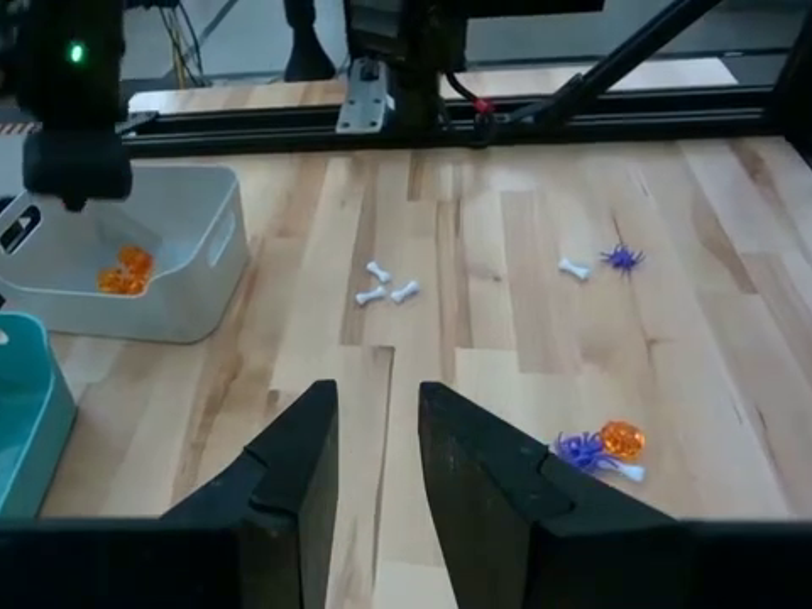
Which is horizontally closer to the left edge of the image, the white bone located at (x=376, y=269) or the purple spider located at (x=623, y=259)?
the white bone
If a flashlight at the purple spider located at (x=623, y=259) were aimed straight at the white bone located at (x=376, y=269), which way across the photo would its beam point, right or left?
left
